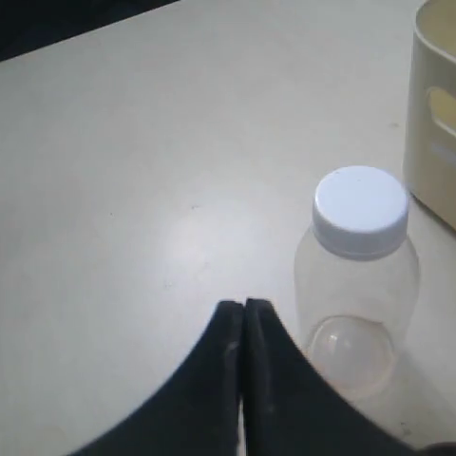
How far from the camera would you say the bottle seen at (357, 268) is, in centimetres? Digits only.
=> 19.9
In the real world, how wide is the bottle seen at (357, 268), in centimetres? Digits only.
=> 5.9
